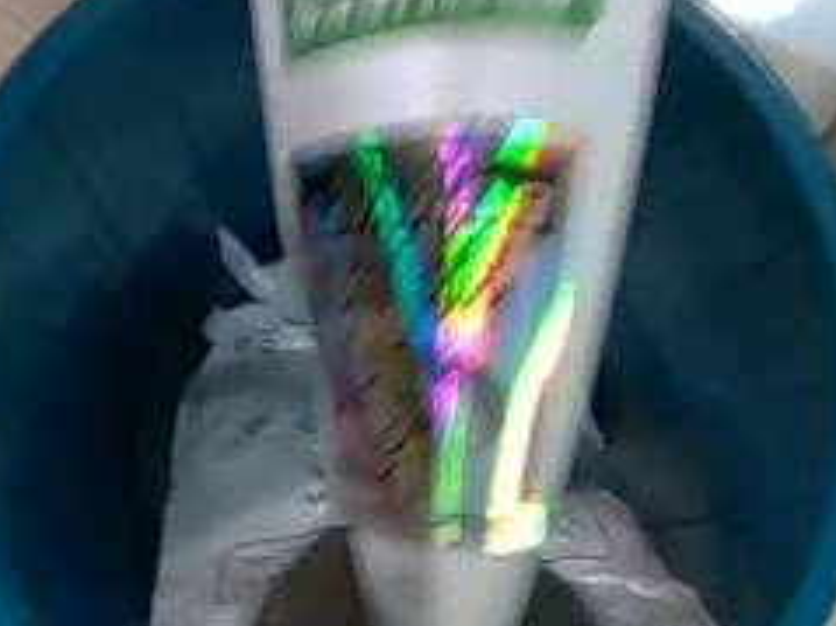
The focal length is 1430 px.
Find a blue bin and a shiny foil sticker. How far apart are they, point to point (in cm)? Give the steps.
Blue bin: at (68, 260), depth ≈ 51.6 cm
Shiny foil sticker: at (442, 295), depth ≈ 7.6 cm
Difference in the image plane ≈ 9.7 cm
Depth difference = 51.6 − 7.6 = 44.0 cm
Total distance = √(difference in the image plane² + depth difference²) = √(9.7² + 44.0²) = 45.1 cm
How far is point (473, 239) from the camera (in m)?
0.076
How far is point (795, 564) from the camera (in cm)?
40.6
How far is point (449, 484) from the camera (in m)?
0.077
